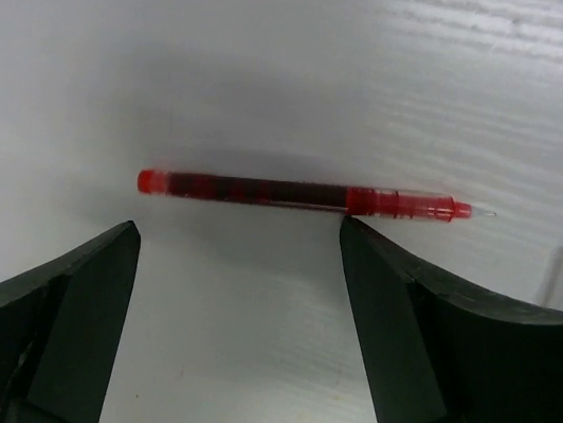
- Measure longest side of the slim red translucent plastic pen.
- 5.1 in.
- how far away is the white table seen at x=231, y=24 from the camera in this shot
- 5.8 in.
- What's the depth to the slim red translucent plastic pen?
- 5.9 in.
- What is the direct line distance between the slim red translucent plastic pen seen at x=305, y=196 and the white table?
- 2.6 in.
